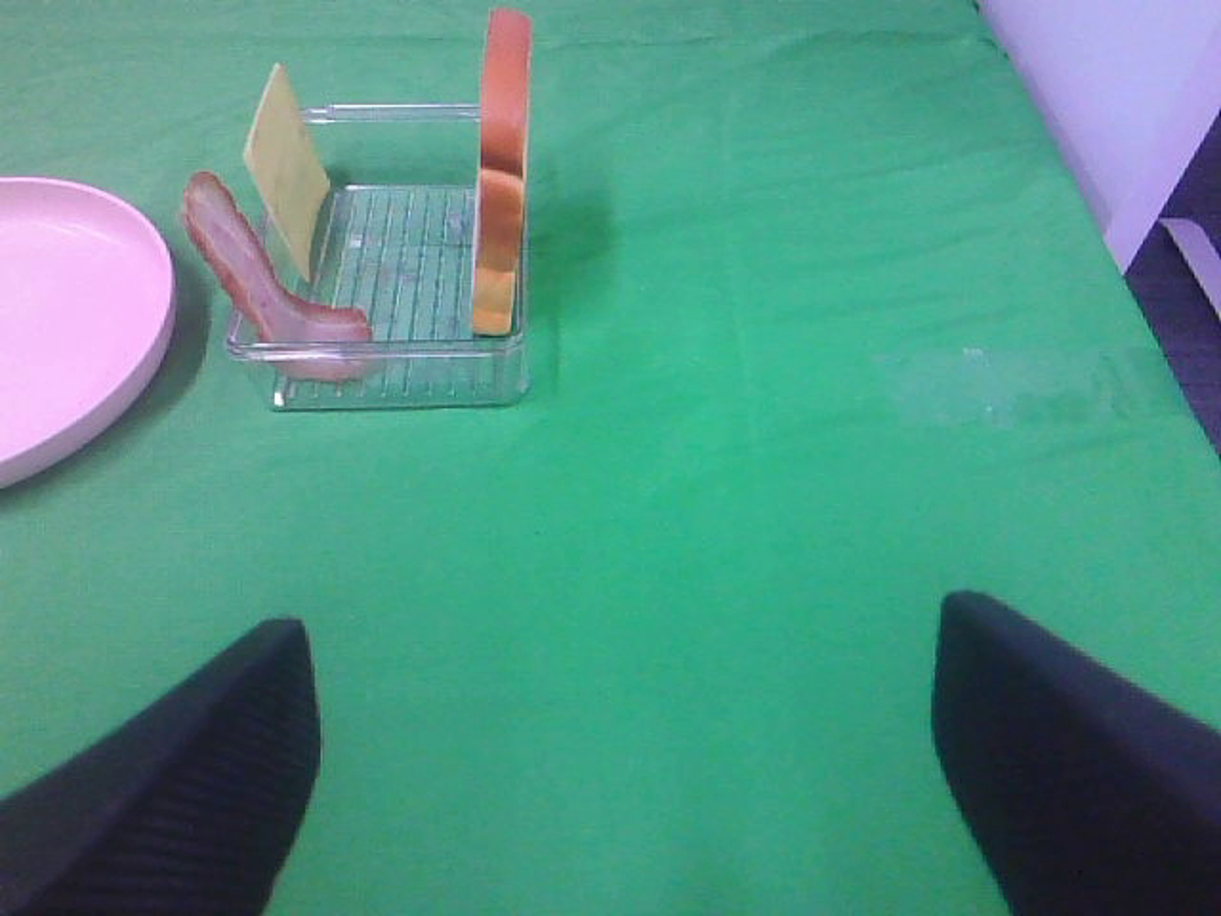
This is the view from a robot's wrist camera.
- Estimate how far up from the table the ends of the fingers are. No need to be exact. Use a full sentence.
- The tool tip's height over the table is 23 cm.
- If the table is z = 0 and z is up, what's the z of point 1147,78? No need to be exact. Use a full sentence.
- Point 1147,78 is 4 cm above the table.
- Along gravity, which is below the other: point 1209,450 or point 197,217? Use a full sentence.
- The one that's lower is point 1209,450.
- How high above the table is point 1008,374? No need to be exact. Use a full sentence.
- Relative to the table, the height of point 1008,374 is 0 cm.
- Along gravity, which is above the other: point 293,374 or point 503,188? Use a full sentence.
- The one that's higher is point 503,188.
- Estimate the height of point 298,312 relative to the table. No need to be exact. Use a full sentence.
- Point 298,312 is 2 cm above the table.
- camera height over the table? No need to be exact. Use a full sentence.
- The lens's height over the table is 35 cm.
